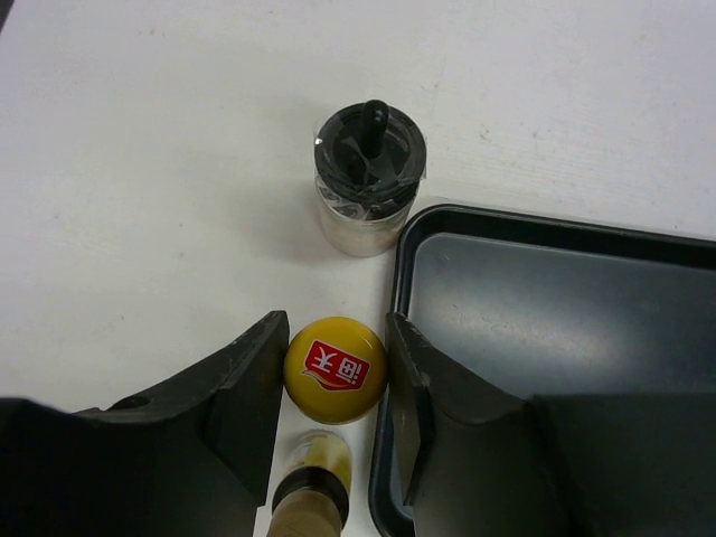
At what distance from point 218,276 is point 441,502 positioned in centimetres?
28.9

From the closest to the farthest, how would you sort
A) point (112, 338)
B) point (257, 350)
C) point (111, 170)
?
point (257, 350), point (112, 338), point (111, 170)

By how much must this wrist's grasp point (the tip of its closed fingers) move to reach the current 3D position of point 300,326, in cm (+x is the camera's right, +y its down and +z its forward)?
(-3.2, 2.2, 17.5)

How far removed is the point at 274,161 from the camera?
0.350 m

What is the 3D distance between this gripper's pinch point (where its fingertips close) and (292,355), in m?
0.020

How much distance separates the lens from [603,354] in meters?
0.325

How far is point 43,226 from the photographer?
0.337 meters

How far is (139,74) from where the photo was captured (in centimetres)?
36.5

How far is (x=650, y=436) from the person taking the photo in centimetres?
3.1

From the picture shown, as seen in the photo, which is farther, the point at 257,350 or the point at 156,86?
the point at 156,86

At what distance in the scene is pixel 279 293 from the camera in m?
0.329

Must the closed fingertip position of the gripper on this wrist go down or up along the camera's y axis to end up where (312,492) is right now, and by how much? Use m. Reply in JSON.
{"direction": "down", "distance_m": 0.075}

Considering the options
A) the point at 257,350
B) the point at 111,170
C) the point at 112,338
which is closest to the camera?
the point at 257,350

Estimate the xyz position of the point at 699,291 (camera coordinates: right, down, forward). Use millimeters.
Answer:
(273, 13, 336)

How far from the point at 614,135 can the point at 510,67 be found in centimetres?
10.5

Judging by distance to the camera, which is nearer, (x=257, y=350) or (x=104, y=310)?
(x=257, y=350)

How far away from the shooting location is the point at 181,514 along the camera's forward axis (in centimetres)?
6.3

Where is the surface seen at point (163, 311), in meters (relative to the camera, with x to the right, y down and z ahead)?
(-0.139, 0.028, 0.325)

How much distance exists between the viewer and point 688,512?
2.8cm

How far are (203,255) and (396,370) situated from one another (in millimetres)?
259

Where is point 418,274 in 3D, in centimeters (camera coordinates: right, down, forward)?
(5.3, 0.0, 33.3)

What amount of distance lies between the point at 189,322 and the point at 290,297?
0.077 metres

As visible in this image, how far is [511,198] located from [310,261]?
6.63 inches

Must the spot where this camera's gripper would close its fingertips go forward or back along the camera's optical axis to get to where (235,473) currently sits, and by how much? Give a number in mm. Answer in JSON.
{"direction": "back", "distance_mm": 69}

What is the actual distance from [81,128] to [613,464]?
16.69 inches

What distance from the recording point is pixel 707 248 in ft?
1.054

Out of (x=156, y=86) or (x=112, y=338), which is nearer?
(x=112, y=338)
